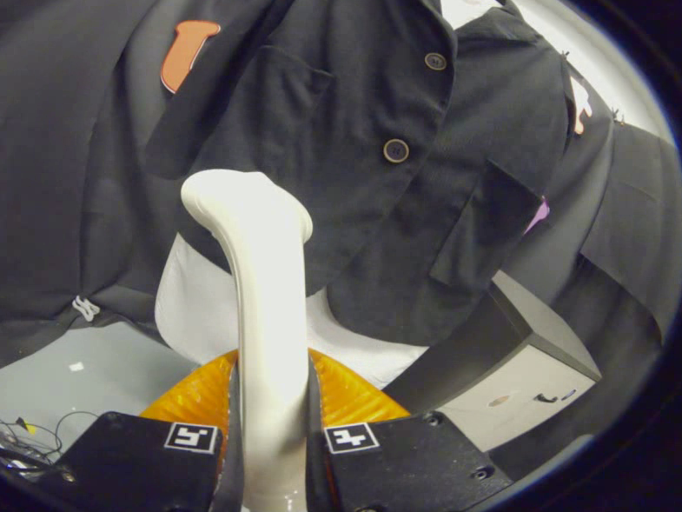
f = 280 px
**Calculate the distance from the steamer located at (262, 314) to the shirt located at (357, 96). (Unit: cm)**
roughly 19.3 centimetres

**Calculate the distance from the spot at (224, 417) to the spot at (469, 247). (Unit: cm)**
roughly 24.2 centimetres

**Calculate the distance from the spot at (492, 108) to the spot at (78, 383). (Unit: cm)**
roughly 115.9 centimetres

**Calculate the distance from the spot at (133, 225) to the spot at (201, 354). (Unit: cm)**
roughly 66.7 centimetres

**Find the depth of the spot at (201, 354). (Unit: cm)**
roughly 26.3 centimetres

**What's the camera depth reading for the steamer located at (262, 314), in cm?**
roughly 11.4 centimetres

